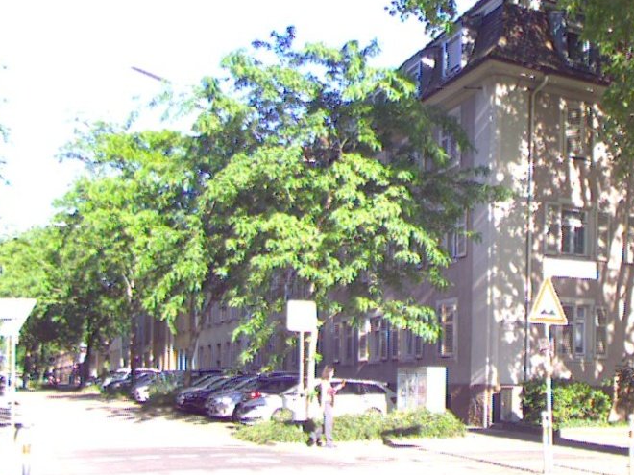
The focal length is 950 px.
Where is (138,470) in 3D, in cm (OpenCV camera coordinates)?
(-245, 309, 1286)

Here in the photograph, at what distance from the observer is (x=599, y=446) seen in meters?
18.1

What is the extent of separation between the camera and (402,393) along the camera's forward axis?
25254 millimetres

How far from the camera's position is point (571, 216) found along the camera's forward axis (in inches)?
1153

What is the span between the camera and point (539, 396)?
24633 millimetres

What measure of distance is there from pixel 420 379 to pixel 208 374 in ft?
49.3

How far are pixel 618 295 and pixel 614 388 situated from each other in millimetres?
3717

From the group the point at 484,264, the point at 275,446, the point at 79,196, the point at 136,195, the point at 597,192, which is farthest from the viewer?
the point at 136,195

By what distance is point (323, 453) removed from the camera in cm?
1557

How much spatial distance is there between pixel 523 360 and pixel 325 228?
338 inches

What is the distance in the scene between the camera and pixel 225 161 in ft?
68.9

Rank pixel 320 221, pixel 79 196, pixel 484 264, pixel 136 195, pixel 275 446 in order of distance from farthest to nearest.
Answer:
pixel 136 195
pixel 79 196
pixel 484 264
pixel 320 221
pixel 275 446

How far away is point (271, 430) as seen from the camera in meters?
21.0

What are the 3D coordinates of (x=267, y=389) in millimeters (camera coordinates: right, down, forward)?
(-1363, 4053, 26038)

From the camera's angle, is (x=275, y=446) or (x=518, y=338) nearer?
(x=275, y=446)

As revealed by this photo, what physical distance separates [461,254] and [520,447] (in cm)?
1204

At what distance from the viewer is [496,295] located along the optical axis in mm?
27309

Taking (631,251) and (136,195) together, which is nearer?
(631,251)

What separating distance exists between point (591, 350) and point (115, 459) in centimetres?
1874

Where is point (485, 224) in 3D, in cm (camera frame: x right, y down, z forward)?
(492, -34, 2766)

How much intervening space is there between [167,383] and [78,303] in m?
36.1

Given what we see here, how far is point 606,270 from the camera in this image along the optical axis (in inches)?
1162

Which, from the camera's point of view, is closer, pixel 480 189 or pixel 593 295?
pixel 480 189
